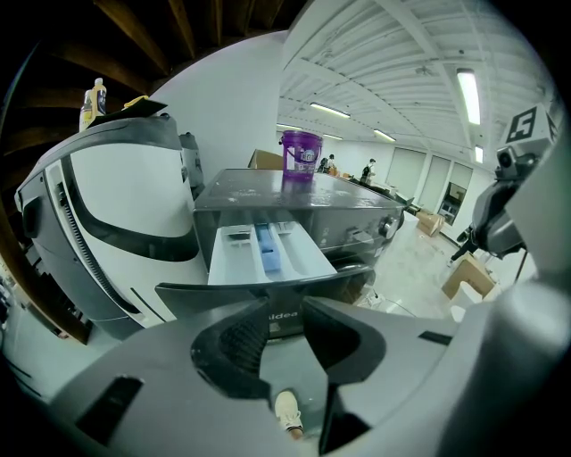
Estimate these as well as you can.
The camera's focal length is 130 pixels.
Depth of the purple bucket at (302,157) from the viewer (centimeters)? ~50.0 cm.
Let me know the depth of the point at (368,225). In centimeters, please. ~32.3 cm.
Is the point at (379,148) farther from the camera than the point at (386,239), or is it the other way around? The point at (379,148).
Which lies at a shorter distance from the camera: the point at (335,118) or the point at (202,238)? The point at (202,238).
